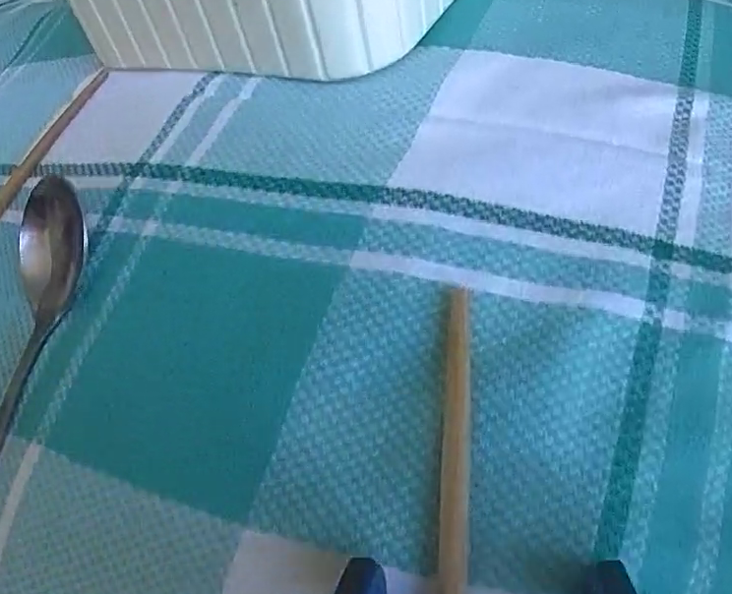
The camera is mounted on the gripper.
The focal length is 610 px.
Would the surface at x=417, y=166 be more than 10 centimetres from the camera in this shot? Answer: yep
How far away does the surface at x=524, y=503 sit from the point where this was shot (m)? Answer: I'd say 0.120 metres.
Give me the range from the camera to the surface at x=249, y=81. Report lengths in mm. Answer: Close to 216 millimetres.
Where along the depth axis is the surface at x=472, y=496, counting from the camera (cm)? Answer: It's roughly 12.3 centimetres from the lens.
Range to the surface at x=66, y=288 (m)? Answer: The camera is 0.172 metres from the surface at x=66, y=288.
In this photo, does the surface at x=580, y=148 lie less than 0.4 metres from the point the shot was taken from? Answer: yep
